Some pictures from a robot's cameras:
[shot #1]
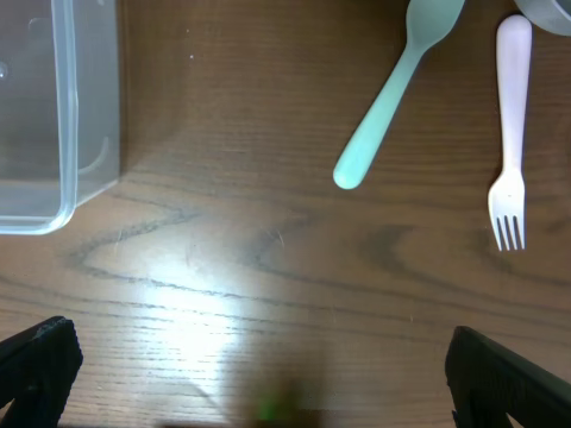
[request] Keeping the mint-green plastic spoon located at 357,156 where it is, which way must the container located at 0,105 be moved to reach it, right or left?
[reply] right
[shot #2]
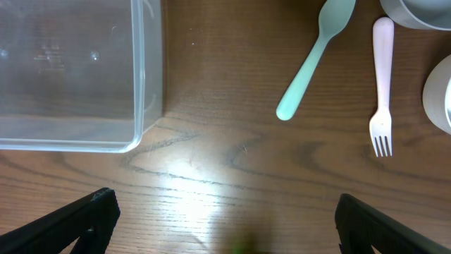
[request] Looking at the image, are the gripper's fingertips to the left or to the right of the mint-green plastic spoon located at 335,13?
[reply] left
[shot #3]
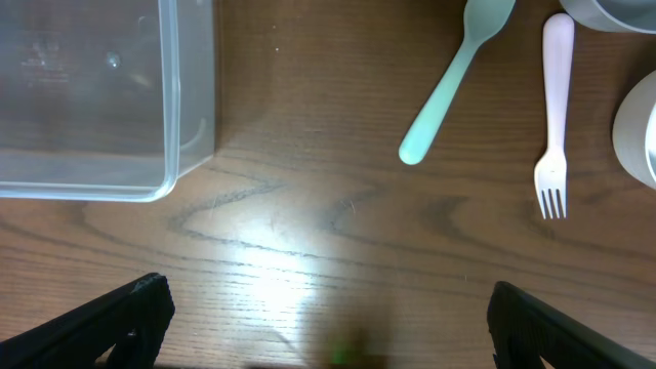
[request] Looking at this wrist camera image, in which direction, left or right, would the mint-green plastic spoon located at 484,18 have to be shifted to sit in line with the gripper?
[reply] left
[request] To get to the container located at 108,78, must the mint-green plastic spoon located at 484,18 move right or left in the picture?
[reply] left
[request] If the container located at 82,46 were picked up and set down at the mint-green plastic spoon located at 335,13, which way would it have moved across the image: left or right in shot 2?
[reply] right
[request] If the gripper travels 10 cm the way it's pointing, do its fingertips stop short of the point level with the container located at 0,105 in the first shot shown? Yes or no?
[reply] yes
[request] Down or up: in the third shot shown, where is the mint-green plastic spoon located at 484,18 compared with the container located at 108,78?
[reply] up
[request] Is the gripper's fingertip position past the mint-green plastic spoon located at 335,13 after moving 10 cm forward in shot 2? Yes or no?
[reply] no
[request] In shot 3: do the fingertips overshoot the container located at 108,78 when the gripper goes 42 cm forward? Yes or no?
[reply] yes
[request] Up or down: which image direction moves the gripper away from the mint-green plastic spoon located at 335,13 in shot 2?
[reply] down
